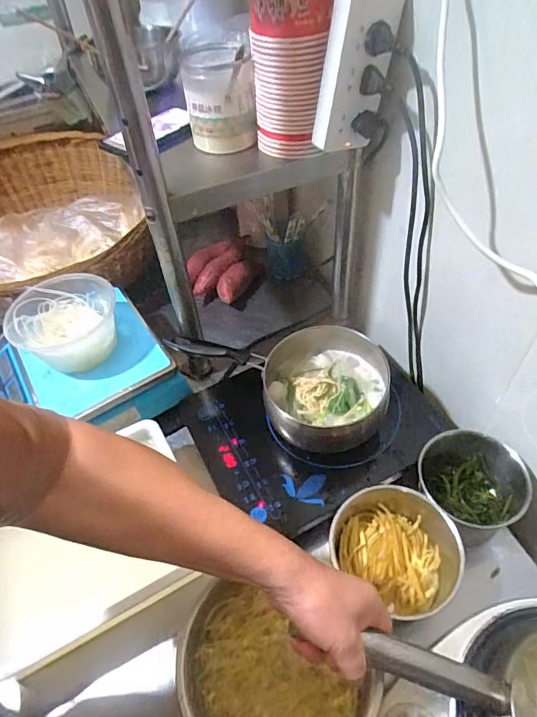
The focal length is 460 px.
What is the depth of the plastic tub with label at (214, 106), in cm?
66.2
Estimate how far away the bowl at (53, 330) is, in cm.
75.4
